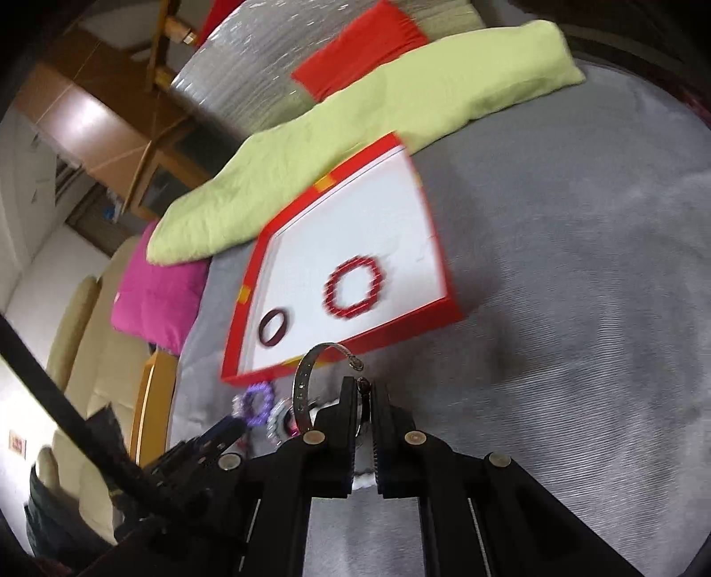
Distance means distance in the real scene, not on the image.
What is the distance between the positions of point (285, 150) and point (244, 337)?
31.0cm

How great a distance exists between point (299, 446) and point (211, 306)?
50.9cm

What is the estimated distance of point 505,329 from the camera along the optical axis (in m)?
0.15

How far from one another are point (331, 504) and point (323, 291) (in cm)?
19.2

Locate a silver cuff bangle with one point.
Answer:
[304,391]

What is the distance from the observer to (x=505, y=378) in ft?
0.44

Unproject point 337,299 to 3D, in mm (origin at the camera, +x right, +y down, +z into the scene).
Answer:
(-21, -12, 246)

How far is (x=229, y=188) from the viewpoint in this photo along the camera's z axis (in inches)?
18.05

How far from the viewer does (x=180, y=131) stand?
2.270 ft

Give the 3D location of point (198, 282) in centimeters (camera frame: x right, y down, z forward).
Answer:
(-38.4, -7.0, 56.6)

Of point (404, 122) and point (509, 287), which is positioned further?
point (404, 122)

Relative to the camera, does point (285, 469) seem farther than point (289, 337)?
No

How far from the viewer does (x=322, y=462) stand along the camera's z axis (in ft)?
0.24

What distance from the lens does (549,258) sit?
14.4 centimetres

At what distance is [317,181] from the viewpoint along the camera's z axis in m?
0.36

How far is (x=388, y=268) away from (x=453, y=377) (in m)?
0.11

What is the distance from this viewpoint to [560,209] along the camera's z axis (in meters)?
0.15

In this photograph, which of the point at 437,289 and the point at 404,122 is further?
the point at 404,122
